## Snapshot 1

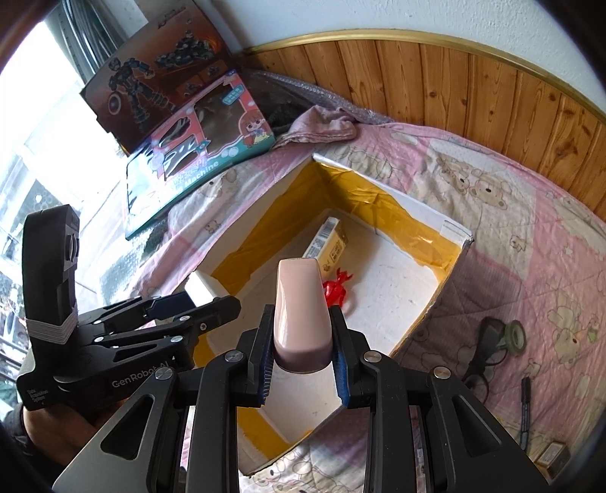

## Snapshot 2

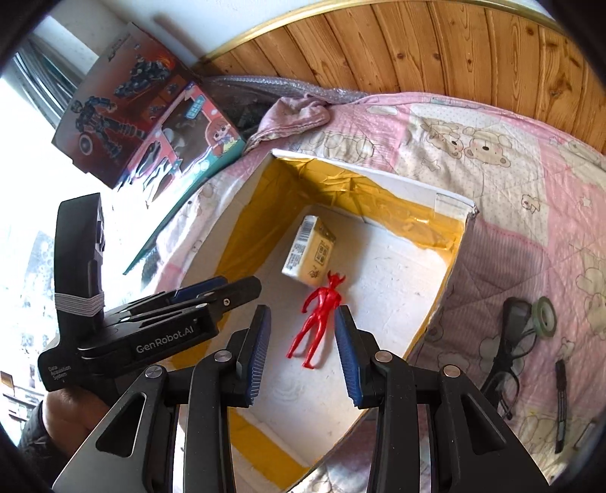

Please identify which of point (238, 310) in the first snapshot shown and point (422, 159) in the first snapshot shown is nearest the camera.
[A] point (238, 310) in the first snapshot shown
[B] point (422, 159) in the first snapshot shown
[A] point (238, 310) in the first snapshot shown

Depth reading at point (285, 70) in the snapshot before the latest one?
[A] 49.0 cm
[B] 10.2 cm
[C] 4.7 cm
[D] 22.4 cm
[A] 49.0 cm

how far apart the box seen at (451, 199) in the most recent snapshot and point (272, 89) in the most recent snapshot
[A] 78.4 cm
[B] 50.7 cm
[B] 50.7 cm

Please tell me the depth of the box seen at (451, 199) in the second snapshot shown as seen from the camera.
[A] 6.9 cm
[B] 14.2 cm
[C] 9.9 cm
[B] 14.2 cm

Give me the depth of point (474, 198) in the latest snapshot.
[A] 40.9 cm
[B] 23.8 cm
[B] 23.8 cm

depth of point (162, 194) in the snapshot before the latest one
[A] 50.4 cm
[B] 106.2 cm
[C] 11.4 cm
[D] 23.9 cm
[A] 50.4 cm

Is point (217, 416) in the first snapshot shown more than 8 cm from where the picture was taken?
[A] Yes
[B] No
[B] No

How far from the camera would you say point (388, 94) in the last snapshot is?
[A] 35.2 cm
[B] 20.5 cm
[A] 35.2 cm

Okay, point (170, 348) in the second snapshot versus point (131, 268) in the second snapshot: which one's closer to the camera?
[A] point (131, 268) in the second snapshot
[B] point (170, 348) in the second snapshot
[B] point (170, 348) in the second snapshot

